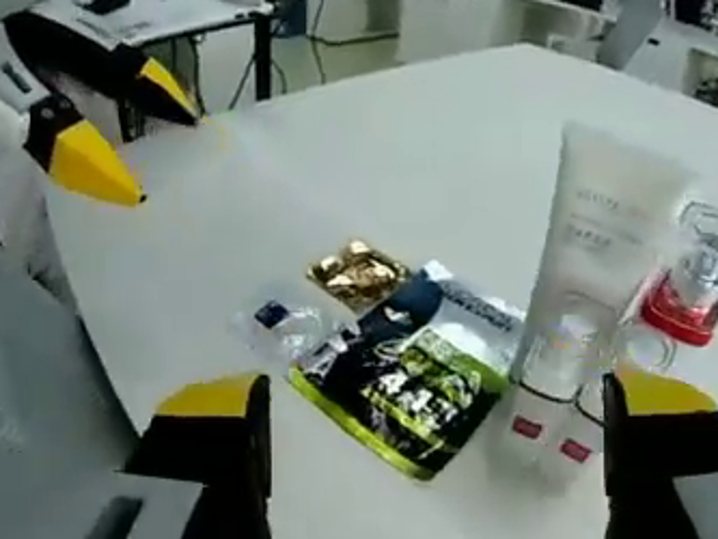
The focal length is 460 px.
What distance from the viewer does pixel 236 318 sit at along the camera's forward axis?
0.336 meters

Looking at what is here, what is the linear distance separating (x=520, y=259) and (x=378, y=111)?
0.362m

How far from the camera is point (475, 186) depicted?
0.482 m

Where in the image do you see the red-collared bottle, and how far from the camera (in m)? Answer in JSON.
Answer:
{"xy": [686, 292], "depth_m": 0.156}

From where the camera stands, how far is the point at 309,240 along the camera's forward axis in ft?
1.344

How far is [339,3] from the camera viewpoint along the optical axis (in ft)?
10.791

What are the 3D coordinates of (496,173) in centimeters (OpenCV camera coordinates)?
(16.0, -11.0, 50.7)

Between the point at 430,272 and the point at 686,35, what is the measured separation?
2.528m

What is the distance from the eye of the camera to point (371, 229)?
0.422 m

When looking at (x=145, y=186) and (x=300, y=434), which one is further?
(x=145, y=186)

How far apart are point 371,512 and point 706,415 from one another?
0.642 feet

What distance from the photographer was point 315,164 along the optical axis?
0.515 meters

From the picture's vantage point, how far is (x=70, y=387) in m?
0.275

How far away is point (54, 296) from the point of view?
1.099ft

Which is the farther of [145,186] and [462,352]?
[145,186]

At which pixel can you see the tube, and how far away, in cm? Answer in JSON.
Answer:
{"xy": [602, 246], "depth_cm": 17.4}

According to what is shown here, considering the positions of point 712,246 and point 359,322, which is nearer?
point 712,246

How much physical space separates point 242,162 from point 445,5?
256.6 centimetres

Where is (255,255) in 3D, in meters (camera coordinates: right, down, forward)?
(-0.090, -0.010, 0.391)
